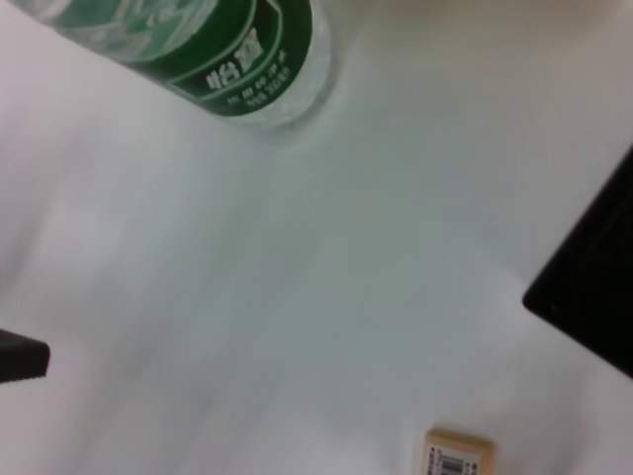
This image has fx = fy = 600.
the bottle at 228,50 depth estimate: 181 millimetres
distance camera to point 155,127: 273 millimetres
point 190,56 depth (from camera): 176 millimetres
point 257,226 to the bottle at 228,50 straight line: 84 millimetres
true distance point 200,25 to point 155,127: 114 millimetres
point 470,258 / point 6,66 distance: 258 millimetres
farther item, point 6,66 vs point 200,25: Point 6,66
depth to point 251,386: 241 millimetres
